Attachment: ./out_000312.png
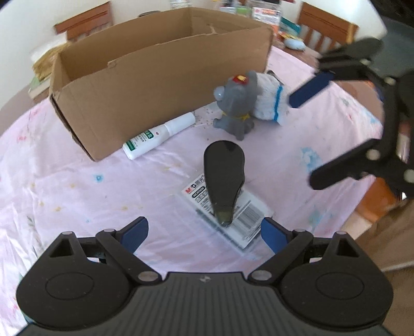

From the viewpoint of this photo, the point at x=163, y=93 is 8 inches away.
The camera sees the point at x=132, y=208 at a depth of 7 inches.
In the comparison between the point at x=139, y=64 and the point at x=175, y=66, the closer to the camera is the point at x=139, y=64.
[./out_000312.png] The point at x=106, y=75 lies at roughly 6 inches from the camera.
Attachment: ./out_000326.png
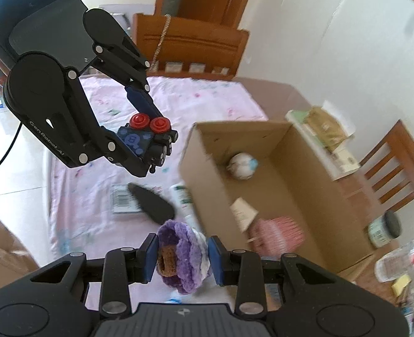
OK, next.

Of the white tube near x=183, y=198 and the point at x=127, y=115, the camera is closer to the white tube near x=183, y=198.
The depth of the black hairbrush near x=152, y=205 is 13 inches.
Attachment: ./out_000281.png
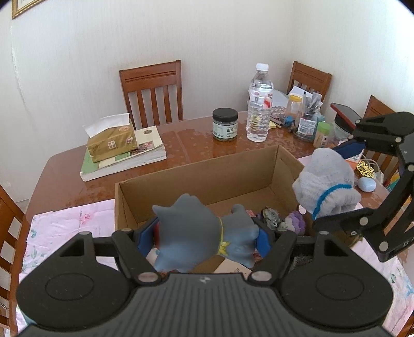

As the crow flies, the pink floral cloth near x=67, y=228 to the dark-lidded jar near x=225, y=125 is 18 inches.
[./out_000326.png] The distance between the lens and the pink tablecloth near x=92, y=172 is 14 inches.
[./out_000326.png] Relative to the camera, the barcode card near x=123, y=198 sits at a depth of 13 inches.
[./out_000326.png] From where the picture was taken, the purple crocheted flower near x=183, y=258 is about 5 inches away.
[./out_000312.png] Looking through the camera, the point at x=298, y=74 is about 13 inches away.
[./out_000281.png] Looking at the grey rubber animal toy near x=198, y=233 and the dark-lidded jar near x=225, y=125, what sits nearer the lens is the grey rubber animal toy.
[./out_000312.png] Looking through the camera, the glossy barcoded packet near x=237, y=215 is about 7 inches away.
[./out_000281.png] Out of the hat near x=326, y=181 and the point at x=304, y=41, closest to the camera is the hat near x=326, y=181.
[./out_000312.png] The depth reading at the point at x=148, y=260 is 6 inches.
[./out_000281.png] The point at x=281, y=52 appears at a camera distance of 48 inches.
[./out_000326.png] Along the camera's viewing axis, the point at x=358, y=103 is 46 inches out.
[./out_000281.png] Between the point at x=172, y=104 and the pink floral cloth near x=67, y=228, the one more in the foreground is the pink floral cloth near x=67, y=228.
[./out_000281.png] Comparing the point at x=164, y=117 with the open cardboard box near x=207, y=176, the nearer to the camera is the open cardboard box near x=207, y=176.
